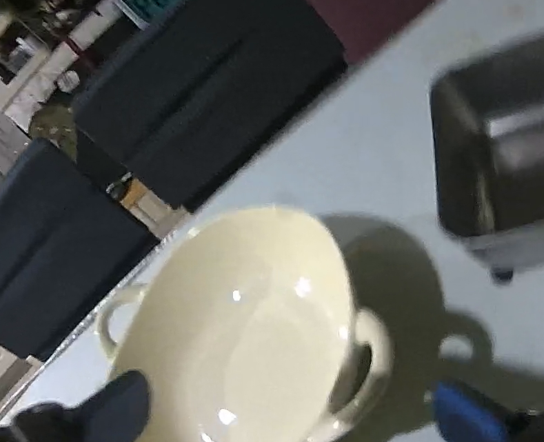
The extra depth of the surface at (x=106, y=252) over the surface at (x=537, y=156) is 56.5 cm.
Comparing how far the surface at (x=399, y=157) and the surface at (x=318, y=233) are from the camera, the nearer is the surface at (x=318, y=233).
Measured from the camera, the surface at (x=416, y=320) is 25.4 cm away.
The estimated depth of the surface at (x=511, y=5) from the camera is 36.3 cm.
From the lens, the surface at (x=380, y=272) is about 29.0 cm away.
